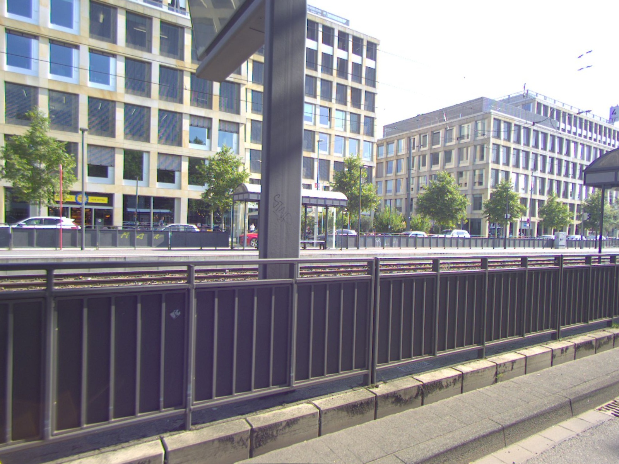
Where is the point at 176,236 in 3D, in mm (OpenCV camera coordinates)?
(-5942, 173, 16721)

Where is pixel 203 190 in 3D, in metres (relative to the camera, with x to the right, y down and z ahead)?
(-8.61, -3.21, 30.45)

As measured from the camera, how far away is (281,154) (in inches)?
102

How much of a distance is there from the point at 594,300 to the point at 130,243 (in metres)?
15.3

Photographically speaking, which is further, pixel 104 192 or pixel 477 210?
pixel 477 210

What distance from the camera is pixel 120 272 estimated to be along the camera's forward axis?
10839mm

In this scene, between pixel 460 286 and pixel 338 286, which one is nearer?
pixel 460 286

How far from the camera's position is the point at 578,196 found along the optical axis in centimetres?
6606

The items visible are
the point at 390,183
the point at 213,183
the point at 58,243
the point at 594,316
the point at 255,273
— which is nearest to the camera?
the point at 255,273

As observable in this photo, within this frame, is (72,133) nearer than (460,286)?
No

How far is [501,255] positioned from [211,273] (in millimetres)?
18880

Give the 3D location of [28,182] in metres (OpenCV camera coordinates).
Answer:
(-17.08, -2.88, 22.29)

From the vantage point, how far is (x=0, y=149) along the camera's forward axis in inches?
855

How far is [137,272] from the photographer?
1108 centimetres

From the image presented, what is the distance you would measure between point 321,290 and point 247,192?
11011 mm

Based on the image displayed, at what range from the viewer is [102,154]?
3079 cm

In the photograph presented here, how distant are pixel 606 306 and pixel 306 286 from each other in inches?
166

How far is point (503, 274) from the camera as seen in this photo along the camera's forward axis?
954 centimetres

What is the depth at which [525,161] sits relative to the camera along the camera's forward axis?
66.0 metres

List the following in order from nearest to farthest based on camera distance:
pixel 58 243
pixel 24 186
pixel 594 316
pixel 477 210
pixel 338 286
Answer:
pixel 594 316 → pixel 338 286 → pixel 58 243 → pixel 24 186 → pixel 477 210

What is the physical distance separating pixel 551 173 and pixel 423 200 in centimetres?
4043

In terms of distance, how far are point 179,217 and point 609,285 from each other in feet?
108

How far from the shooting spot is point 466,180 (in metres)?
62.3
